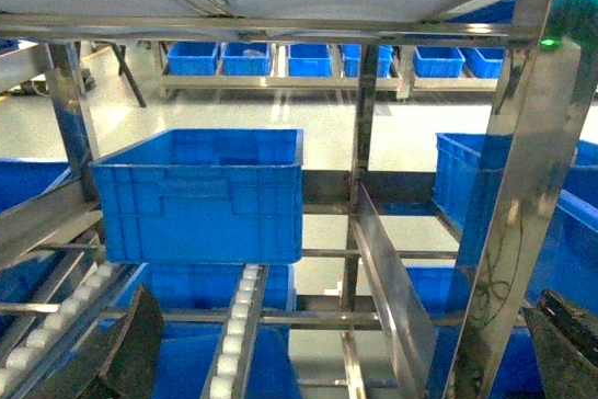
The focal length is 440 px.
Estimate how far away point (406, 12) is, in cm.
39.4
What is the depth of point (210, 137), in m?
1.057
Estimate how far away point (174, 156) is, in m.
1.047
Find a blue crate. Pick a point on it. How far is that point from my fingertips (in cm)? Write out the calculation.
Where the fingertips would meet: at (346, 312), depth ≈ 10.0 cm
Blue crate: at (192, 196), depth ≈ 66.5 cm
Ahead = object depth − fingertip depth = 66.5 − 10.0 = 56.5 cm
Right of the fingertips ≈ -18.2 cm
Down from the fingertips ≈ -4.6 cm
Straight-line distance = √(ahead² + right² + down²) = √(56.5² + (-18.2)² + (-4.6)²) = 59.5 cm
